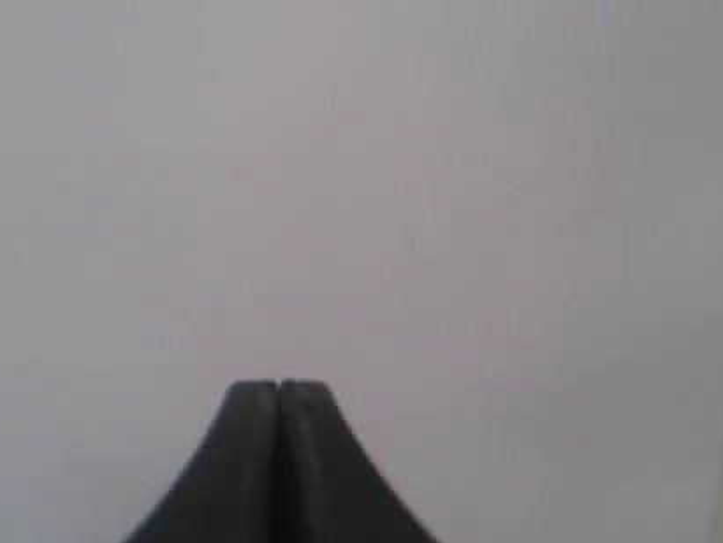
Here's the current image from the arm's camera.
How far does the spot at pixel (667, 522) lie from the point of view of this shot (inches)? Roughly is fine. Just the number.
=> 30
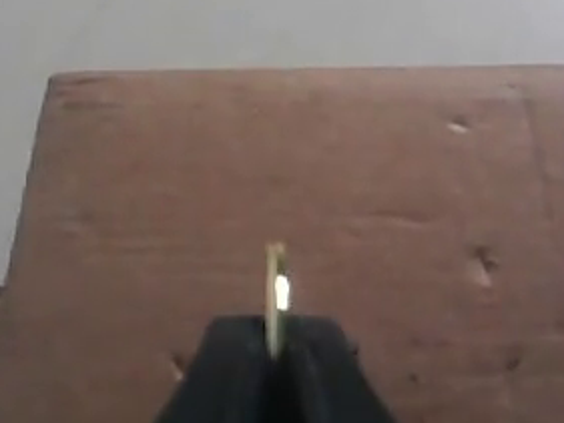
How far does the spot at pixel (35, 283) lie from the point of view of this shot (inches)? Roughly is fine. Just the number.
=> 8
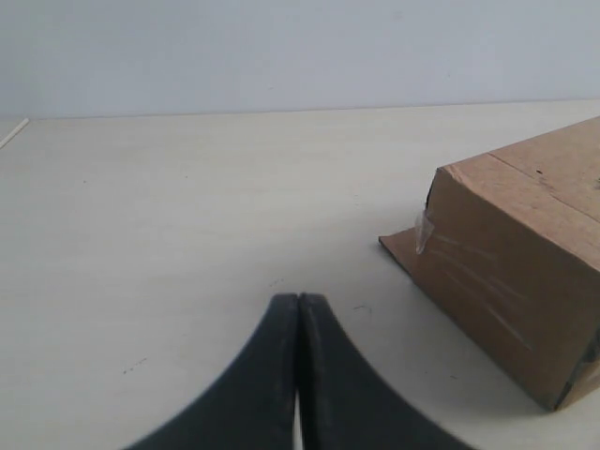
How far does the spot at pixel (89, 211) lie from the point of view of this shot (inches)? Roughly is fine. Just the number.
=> 18
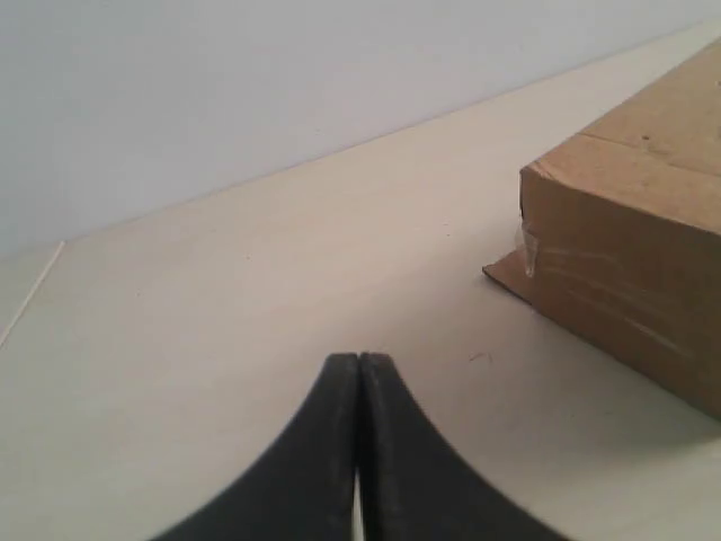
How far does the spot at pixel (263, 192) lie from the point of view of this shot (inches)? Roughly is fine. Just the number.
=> 24
